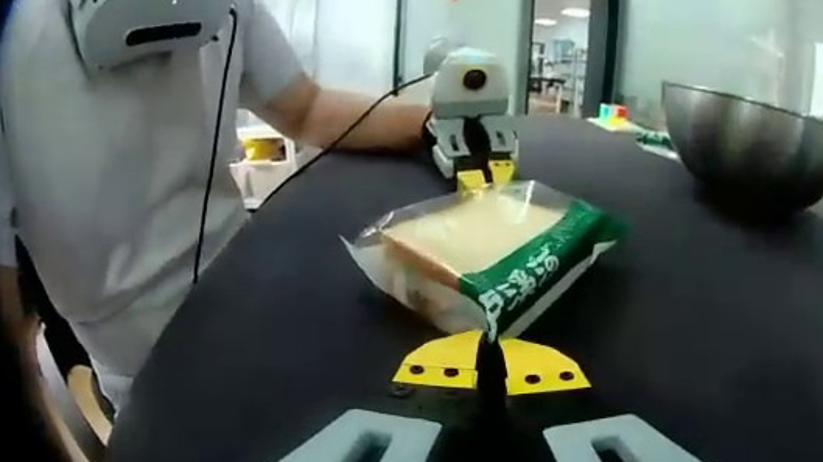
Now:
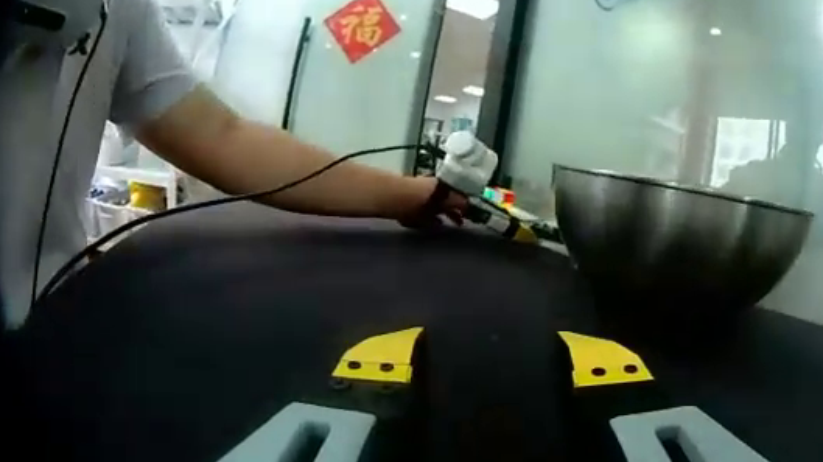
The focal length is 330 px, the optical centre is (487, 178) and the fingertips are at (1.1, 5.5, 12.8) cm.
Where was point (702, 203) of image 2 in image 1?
[770, 115]
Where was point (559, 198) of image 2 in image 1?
[667, 111]
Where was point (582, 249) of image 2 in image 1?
[686, 154]
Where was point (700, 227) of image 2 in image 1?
[769, 136]
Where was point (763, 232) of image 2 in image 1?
[816, 143]
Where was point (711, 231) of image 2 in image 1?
[777, 139]
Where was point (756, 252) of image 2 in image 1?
[811, 160]
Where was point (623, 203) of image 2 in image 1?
[711, 113]
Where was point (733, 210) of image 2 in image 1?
[793, 123]
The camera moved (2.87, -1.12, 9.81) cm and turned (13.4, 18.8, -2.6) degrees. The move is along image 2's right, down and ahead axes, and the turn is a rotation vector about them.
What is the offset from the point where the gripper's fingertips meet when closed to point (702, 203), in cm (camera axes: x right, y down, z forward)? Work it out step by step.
Same point in image 1: (770, 115)
Lens distortion: too large to triangulate
Estimated depth: about 17.4 cm
Right of the camera: about 13.4 cm
Down from the camera: about 1.6 cm
Offset = (right, down, depth) - fingertips = (13.4, 1.6, 17.4) - (1.1, 5.5, 12.8) = (12.3, -3.9, 4.6) cm
Is that point where the fingertips would close? no
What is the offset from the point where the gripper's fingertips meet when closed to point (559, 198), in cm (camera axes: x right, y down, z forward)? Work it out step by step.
Same point in image 1: (667, 111)
Lens distortion: too large to triangulate
Estimated depth: about 28.2 cm
Right of the camera = (x - centre x) * depth / focal length = (559 - 487) * 28.2 / 330 = 6.2 cm
Down from the camera = (y - centre y) * depth / focal length = (198 - 178) * 28.2 / 330 = 1.7 cm
Offset = (right, down, depth) - fingertips = (6.2, 1.7, 28.2) - (1.1, 5.5, 12.8) = (5.1, -3.8, 15.4) cm
Is that point where the fingertips would close? no
